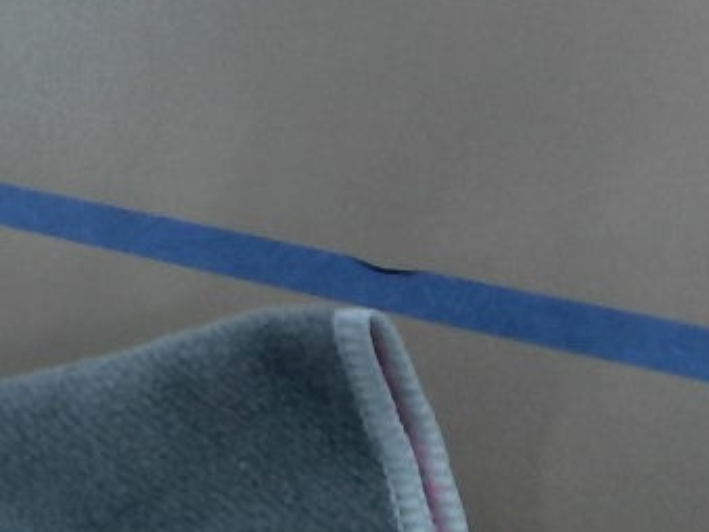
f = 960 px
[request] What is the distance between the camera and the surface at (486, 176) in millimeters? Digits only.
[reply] 200
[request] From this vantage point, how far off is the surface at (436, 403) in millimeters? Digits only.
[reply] 186
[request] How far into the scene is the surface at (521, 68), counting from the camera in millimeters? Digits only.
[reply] 207
